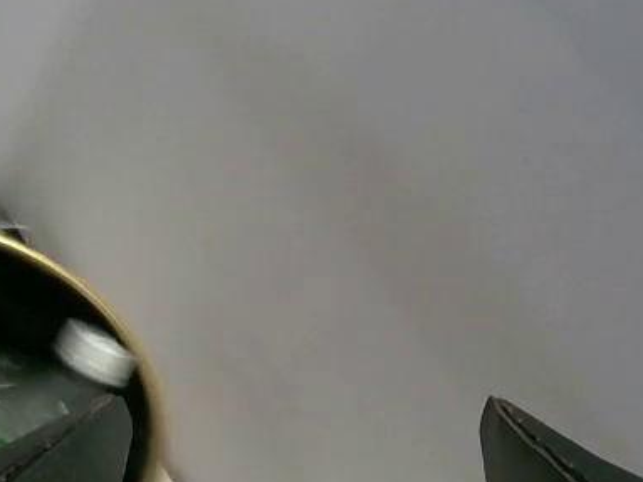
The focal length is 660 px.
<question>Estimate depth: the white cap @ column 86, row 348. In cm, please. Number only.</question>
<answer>35.7</answer>
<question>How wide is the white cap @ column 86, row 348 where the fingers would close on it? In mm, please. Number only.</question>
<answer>25</answer>
